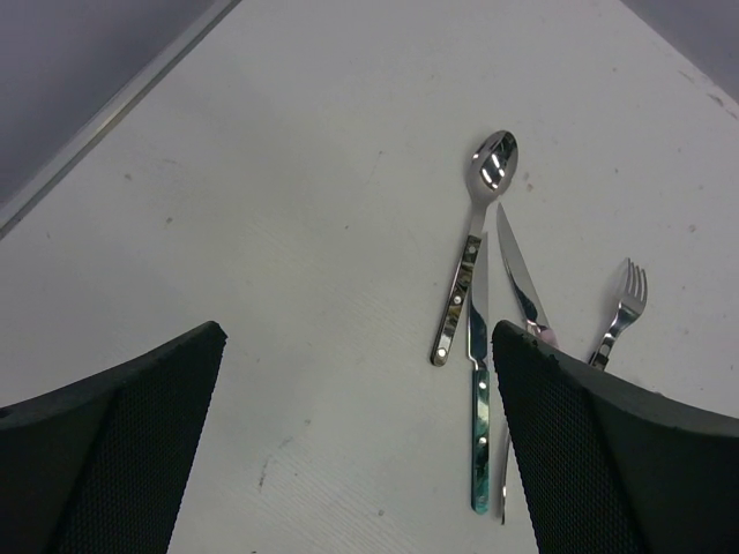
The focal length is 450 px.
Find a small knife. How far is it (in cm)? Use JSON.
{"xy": [478, 341], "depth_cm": 38.4}
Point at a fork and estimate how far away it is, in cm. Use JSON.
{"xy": [632, 302], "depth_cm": 40.2}
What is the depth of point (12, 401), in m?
0.313
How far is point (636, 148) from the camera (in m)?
0.448
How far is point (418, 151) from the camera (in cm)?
40.1
